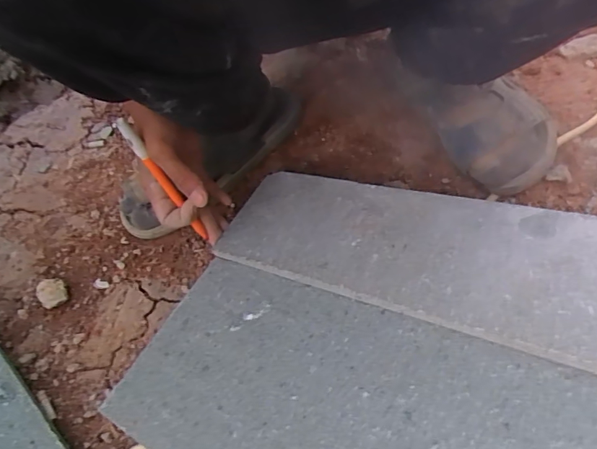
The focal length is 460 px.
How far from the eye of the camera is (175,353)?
0.420 m

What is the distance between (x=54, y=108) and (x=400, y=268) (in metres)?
0.540

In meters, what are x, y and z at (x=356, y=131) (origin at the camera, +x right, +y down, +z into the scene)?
(0.072, -0.115, 0.575)

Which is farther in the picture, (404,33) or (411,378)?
(404,33)

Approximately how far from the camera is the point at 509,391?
295mm

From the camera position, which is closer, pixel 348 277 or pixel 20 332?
pixel 348 277

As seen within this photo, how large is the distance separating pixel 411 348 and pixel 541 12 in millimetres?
240

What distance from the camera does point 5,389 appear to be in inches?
15.98

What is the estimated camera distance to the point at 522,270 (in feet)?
1.095

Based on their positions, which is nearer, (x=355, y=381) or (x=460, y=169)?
(x=355, y=381)

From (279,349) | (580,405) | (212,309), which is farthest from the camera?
(212,309)

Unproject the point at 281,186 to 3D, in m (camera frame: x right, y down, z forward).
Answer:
(-0.019, -0.041, 0.508)

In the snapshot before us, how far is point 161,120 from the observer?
386 mm

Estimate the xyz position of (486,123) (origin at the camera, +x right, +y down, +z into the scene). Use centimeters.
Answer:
(20.4, -11.0, 50.2)

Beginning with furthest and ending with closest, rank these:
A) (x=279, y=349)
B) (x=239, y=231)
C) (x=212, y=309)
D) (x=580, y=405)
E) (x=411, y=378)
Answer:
1. (x=239, y=231)
2. (x=212, y=309)
3. (x=279, y=349)
4. (x=411, y=378)
5. (x=580, y=405)

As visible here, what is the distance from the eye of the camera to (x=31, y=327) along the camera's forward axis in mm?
470

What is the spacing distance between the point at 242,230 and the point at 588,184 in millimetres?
374

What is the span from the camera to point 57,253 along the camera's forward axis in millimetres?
513

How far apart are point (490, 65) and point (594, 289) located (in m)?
0.185

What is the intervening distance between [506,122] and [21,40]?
0.459 metres

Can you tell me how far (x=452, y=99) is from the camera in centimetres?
51.2

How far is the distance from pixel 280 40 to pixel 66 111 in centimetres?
33.9

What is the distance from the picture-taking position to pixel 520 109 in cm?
50.7
